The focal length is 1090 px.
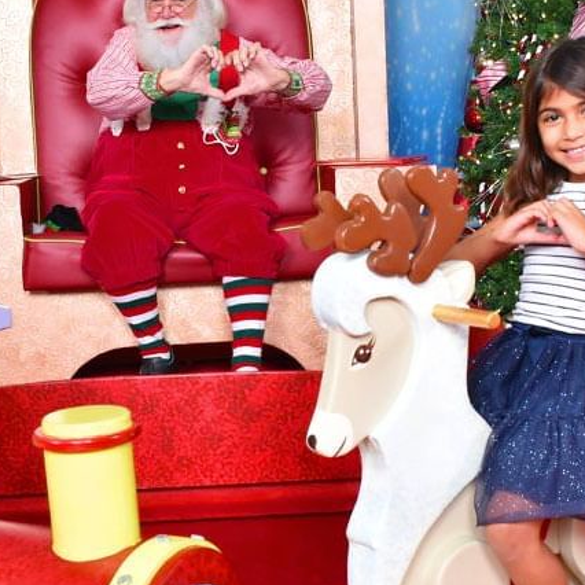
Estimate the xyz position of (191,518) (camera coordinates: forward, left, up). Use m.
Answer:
(2.07, 0.19, -0.43)

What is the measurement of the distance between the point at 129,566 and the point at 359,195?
0.54 m

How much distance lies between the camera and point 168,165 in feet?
8.72

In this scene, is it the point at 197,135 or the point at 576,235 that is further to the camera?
the point at 197,135

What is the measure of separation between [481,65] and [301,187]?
684mm

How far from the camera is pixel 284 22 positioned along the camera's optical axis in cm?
306

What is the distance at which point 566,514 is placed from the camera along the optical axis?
138cm

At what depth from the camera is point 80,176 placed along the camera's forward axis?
302 centimetres

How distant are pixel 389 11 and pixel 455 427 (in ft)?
8.20

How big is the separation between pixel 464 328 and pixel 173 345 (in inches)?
55.5

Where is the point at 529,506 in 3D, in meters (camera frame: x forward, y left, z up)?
(1.38, -0.30, -0.27)

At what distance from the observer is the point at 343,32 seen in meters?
3.12

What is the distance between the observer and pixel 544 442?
1415 millimetres

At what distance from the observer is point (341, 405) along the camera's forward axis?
1346mm

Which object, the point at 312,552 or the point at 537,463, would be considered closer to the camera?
the point at 537,463

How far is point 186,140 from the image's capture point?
8.84 ft

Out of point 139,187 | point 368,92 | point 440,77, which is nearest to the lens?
point 139,187

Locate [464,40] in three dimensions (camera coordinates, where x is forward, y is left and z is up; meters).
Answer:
(3.70, -0.58, 0.85)

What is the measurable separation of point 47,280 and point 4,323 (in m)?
0.67

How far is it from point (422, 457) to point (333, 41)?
196 centimetres

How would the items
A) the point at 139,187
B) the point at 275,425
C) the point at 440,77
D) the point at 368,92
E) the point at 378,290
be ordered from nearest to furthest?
the point at 378,290, the point at 275,425, the point at 139,187, the point at 368,92, the point at 440,77

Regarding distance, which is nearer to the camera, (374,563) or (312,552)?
(374,563)

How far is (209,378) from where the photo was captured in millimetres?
2063
